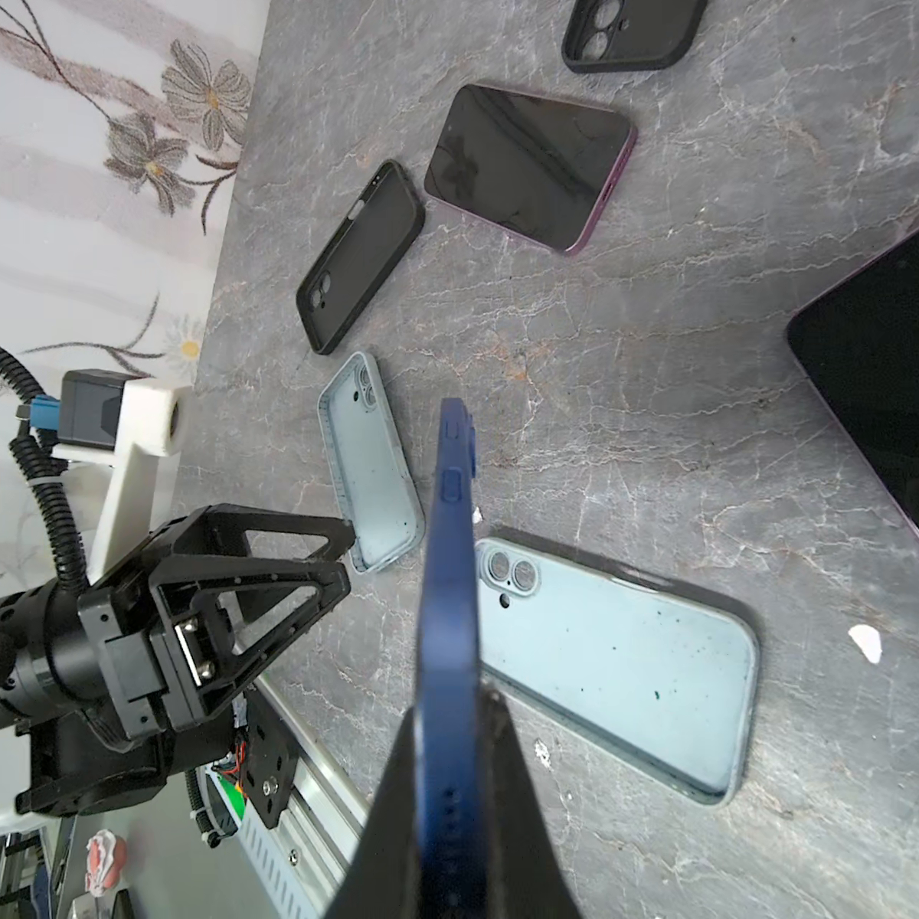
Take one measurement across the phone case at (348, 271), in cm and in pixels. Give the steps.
Physical size ≈ 15.2 cm
Edges: (306, 333), (410, 183)
Size in pixels = √((410 - 306)² + (333 - 183)²) = 183 px
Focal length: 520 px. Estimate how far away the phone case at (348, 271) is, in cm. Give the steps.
Distance = focal length · physical size / size in pixels = 520 · 15.2 / 183 = 43.2 cm
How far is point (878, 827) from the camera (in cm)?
18.1
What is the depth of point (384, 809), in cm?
6.9
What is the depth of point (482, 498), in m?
0.316
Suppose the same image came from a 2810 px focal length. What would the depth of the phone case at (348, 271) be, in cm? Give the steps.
Distance = focal length · physical size / size in pixels = 2810 · 15.2 / 183 = 233.4 cm
